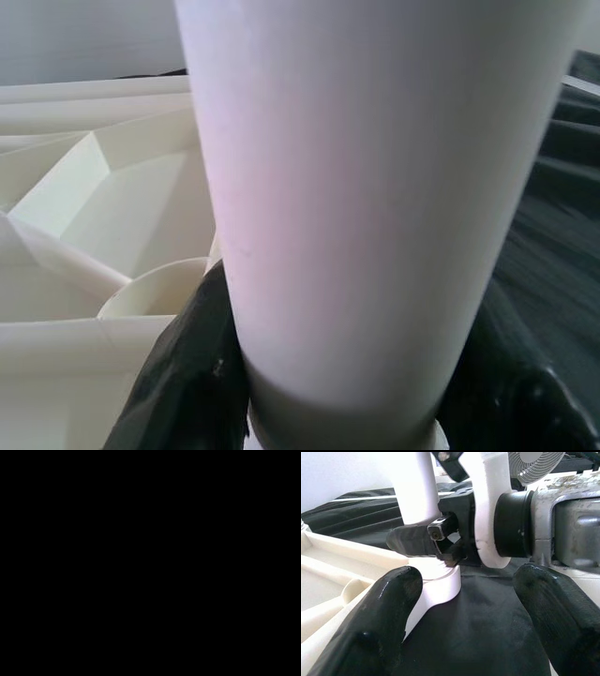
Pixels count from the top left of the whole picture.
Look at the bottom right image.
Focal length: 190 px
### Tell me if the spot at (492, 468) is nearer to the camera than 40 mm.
no

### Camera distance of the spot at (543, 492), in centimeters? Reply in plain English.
From where the picture was taken, the spot at (543, 492) is about 9.6 cm away.

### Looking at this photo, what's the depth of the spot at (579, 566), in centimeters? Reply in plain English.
The range from the camera to the spot at (579, 566) is 9.1 cm.

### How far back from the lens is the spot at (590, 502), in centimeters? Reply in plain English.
The spot at (590, 502) appears at a camera distance of 8.2 cm.

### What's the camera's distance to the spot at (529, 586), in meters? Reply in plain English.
From the viewpoint of this photo, the spot at (529, 586) is 0.085 m away.

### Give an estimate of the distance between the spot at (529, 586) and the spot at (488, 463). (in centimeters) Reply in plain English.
The real-world distance between the spot at (529, 586) and the spot at (488, 463) is approximately 6.3 cm.

